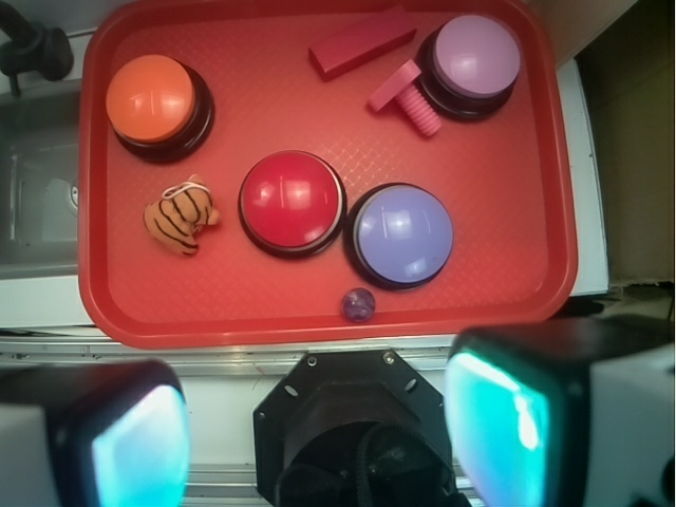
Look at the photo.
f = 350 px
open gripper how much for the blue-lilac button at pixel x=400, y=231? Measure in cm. 7.8 cm.
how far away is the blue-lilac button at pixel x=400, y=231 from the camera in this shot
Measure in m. 0.260 m.
